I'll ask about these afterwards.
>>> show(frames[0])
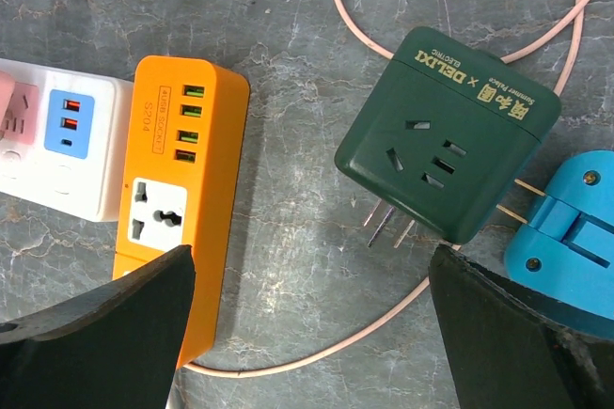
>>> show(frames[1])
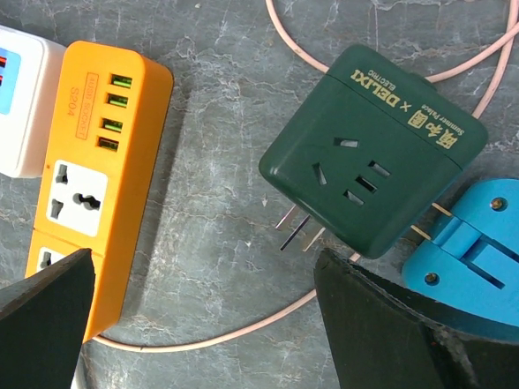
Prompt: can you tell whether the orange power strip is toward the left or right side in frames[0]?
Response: Left

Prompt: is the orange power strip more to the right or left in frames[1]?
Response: Left

